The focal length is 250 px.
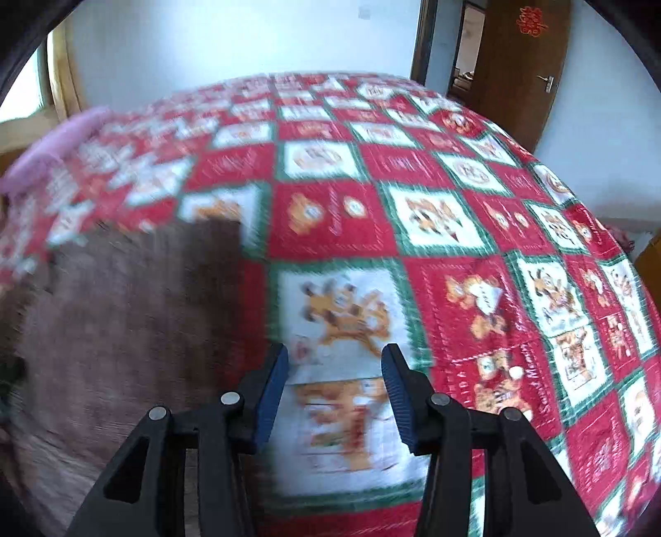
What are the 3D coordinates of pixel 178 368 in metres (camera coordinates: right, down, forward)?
(-0.082, 0.045, 0.112)

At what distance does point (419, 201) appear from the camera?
215 millimetres

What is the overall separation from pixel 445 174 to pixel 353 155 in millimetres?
108

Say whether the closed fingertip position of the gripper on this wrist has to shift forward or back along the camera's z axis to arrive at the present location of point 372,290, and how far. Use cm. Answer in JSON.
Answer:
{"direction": "forward", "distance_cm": 2.7}

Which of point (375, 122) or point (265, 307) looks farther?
point (375, 122)

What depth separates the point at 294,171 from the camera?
0.229 metres

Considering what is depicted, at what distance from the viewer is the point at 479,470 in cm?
8.9

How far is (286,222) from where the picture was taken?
0.187 metres

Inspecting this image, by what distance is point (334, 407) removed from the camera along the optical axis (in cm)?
11.3

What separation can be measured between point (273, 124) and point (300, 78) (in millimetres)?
552

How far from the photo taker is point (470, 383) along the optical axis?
0.121 meters

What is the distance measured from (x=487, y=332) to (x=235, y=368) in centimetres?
15.2

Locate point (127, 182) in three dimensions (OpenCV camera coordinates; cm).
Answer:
(-28.8, -14.3, 24.9)

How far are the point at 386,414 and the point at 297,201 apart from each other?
17.0 centimetres

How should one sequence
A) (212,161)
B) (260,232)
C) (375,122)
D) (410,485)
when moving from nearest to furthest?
(410,485) < (260,232) < (212,161) < (375,122)

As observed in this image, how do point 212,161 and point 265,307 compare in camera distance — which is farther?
point 212,161

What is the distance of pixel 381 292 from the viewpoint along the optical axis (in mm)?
156

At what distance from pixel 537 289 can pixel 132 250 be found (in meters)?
0.325

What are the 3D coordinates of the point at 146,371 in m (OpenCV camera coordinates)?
(-0.103, 0.049, 0.107)

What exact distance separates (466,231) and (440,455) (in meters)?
0.194

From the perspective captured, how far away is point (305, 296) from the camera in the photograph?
0.150m

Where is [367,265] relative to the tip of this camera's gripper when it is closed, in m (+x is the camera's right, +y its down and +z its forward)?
(0.023, -0.049, 0.039)

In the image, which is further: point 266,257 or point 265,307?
point 266,257

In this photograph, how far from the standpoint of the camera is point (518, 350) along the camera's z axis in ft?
0.425

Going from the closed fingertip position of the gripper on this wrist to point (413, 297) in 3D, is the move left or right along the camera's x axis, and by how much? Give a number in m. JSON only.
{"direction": "right", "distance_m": 0.050}

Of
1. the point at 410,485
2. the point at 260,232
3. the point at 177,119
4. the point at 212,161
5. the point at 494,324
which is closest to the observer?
the point at 410,485

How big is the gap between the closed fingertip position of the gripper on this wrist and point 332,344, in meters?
0.006
